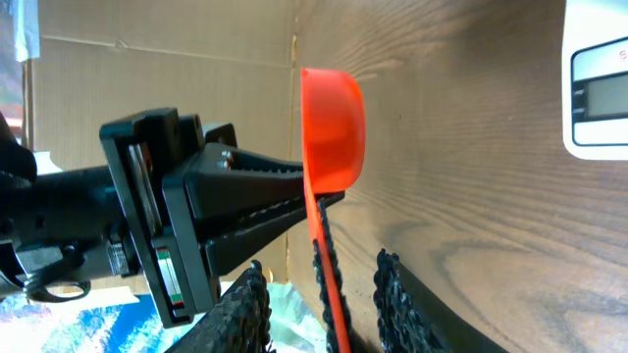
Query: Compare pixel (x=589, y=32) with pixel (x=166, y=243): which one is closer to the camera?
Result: pixel (x=166, y=243)
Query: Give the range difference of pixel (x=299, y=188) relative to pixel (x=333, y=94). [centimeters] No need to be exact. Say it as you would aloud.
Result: two centimetres
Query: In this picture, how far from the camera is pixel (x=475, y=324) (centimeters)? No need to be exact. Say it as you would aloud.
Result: twenty-seven centimetres
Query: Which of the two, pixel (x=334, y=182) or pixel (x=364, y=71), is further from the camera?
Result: pixel (x=364, y=71)
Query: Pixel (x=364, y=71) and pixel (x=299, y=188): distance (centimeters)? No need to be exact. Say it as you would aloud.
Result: thirty-seven centimetres
